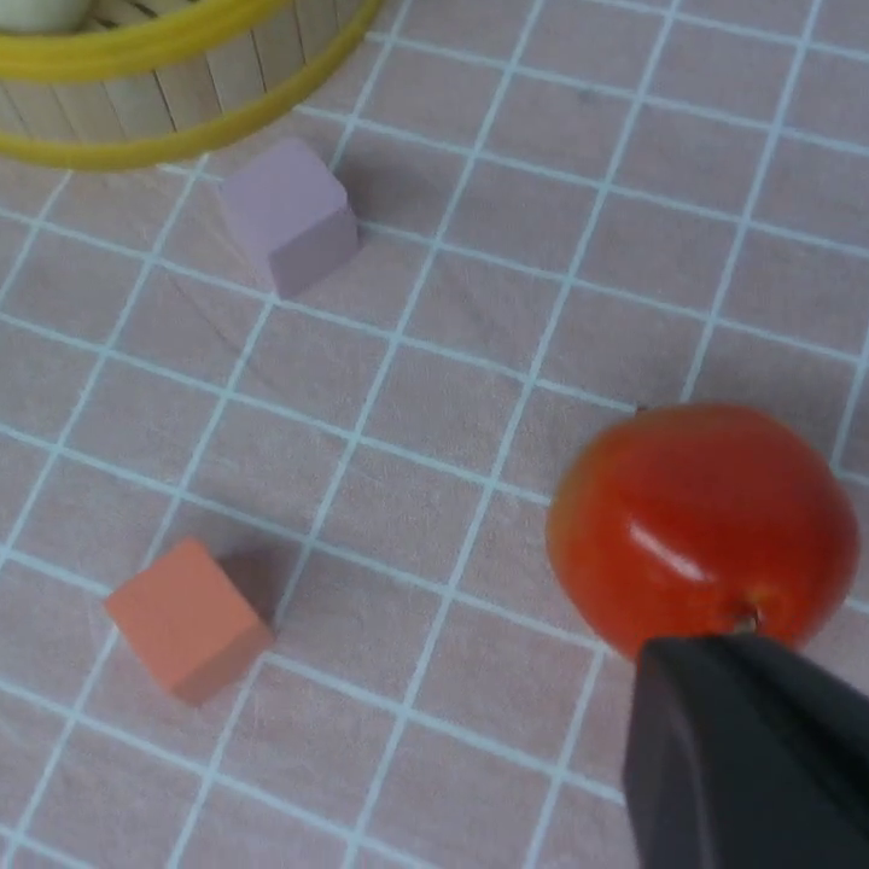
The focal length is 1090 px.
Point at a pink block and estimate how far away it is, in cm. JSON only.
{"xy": [291, 221], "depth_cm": 36.6}
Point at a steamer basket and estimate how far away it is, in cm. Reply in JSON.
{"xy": [130, 94], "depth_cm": 38.4}
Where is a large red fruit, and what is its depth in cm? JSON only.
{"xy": [699, 520], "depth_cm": 27.6}
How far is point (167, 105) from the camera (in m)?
0.394
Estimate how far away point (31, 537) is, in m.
0.380
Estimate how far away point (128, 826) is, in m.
0.343
